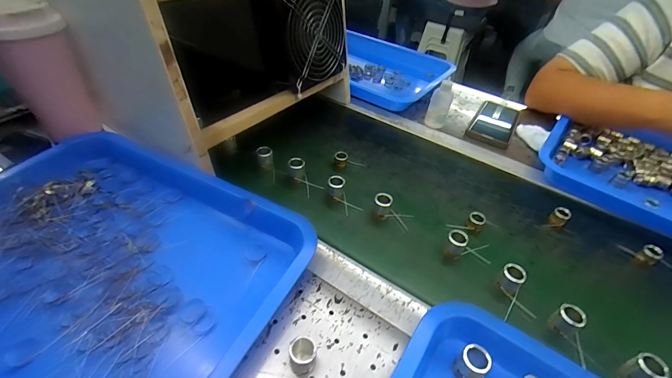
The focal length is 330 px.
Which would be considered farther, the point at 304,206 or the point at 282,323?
the point at 304,206

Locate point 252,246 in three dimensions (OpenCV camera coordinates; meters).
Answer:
(-0.093, 0.064, 0.369)

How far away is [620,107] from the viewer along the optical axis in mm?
537

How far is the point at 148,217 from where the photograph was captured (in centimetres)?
39.2

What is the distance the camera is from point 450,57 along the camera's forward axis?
186.4 cm

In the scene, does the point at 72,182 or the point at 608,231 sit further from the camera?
the point at 608,231

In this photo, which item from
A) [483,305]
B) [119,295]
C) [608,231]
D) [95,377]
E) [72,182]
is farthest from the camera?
[608,231]

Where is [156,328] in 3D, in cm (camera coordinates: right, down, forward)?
(-16.1, 12.5, 29.6)

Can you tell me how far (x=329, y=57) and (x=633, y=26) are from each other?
551 mm

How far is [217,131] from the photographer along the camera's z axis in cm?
42.4

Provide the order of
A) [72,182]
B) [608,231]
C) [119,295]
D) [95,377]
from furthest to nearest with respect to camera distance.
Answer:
[608,231]
[72,182]
[119,295]
[95,377]

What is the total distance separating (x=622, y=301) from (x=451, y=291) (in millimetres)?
195

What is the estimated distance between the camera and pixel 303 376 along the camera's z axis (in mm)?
286

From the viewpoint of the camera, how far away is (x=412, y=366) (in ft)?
0.884

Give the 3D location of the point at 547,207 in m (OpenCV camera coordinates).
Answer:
(0.310, 0.027, 0.482)

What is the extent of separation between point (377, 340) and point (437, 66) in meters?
0.671

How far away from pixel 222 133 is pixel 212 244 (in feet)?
0.483

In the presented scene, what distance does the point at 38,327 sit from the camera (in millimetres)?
292

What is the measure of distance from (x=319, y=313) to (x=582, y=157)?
0.533 m

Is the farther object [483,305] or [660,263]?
[660,263]

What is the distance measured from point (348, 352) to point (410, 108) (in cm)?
48.6

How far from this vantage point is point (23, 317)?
30.1 centimetres

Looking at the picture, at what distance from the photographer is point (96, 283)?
1.063 ft
